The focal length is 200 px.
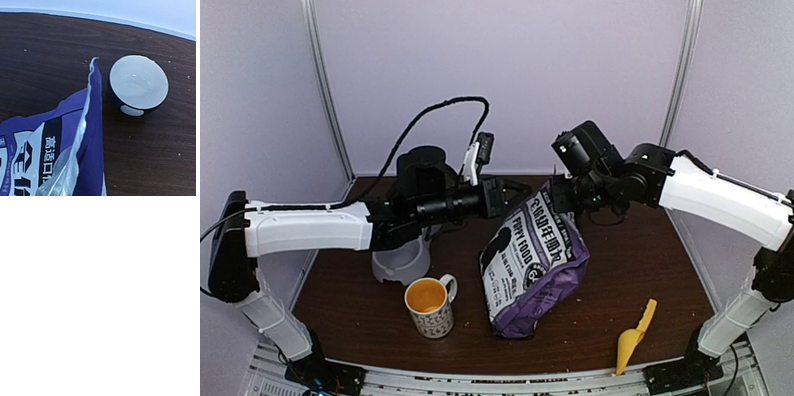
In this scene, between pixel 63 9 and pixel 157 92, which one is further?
pixel 63 9

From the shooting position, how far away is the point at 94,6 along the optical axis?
0.503 m

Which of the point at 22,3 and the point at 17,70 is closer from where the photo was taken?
the point at 17,70

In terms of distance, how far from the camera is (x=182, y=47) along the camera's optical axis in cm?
49.9

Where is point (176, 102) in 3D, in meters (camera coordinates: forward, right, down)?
(0.419, 0.170, 0.008)

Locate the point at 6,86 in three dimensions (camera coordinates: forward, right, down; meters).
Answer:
(0.394, -0.191, -0.024)

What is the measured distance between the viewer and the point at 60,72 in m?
0.423

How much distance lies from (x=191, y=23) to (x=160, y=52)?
144mm

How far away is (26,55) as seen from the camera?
0.436 m

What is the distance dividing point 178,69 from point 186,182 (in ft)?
0.836

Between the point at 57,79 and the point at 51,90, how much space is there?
29mm

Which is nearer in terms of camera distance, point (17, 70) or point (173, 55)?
point (17, 70)

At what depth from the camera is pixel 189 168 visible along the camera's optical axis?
356 mm

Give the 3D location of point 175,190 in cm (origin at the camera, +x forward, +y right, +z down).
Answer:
(33.4, 14.9, 16.8)

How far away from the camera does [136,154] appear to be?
1.178ft

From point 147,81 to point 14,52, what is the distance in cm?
30.1

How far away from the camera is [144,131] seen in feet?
1.252

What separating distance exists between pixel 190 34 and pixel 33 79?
0.448m

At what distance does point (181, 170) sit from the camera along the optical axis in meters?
0.353

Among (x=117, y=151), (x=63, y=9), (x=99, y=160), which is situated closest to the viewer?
(x=99, y=160)

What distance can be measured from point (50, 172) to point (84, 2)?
479 millimetres

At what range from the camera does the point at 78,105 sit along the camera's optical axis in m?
0.133

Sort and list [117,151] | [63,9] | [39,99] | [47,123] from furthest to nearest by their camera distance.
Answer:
[63,9] > [39,99] > [117,151] > [47,123]
